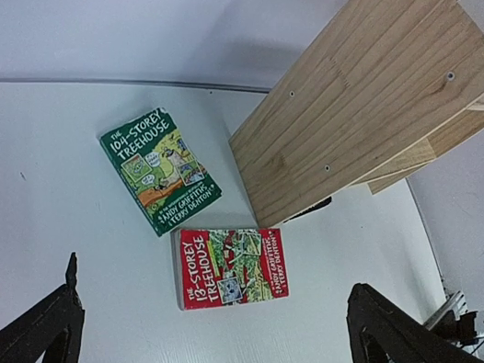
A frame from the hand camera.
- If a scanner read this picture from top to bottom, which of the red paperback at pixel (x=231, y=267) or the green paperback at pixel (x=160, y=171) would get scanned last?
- the red paperback
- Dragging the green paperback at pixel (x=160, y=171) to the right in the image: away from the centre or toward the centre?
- toward the centre
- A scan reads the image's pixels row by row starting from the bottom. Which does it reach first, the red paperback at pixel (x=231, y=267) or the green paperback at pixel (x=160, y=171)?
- the red paperback
